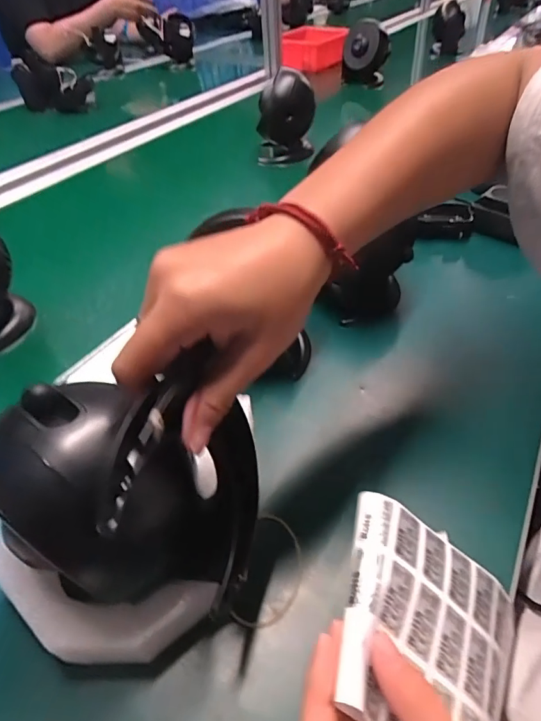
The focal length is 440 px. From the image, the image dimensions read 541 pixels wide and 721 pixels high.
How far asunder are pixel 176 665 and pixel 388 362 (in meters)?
0.297

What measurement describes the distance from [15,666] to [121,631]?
0.071 m

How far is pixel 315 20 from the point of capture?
6.884 ft

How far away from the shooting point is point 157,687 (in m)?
0.245

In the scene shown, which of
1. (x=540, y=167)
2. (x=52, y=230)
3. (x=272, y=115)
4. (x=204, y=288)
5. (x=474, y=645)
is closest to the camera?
(x=204, y=288)

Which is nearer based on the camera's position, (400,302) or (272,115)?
(400,302)

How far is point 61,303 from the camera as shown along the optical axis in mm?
867

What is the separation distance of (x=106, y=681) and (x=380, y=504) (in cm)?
17.9

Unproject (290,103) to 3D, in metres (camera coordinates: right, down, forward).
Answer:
(0.034, -0.428, 0.739)

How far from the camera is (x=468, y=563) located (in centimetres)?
24.8

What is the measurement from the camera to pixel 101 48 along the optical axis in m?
1.309

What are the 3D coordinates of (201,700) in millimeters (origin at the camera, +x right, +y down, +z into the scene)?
(-37, 184, 242)

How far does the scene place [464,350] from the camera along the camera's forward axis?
1.445 ft

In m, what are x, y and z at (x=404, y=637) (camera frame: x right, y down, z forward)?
(0.062, 0.129, 0.205)

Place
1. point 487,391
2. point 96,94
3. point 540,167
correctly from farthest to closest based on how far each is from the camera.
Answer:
point 96,94
point 487,391
point 540,167

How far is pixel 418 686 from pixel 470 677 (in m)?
0.052

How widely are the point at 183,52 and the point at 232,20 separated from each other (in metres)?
0.865

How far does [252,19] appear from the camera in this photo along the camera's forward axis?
1735 mm

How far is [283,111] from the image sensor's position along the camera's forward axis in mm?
730

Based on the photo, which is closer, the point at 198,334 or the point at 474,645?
the point at 198,334

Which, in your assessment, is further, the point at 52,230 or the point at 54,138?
the point at 54,138

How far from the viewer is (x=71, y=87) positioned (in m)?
1.110

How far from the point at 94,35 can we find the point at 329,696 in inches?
63.62
